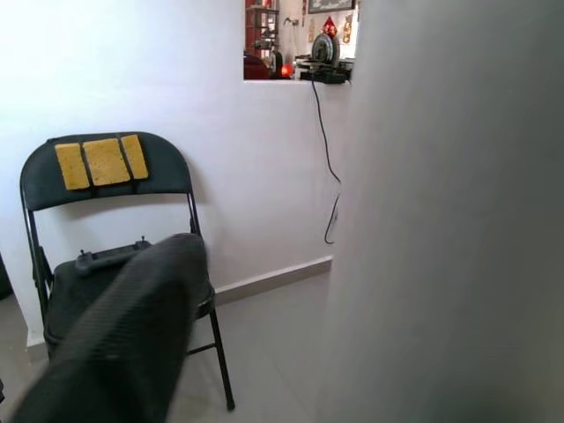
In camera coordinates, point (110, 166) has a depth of 91 centimeters.
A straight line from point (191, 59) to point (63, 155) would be 41 centimeters long.
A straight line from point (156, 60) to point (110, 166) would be 30 centimeters long.
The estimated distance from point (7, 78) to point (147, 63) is 31 centimeters.
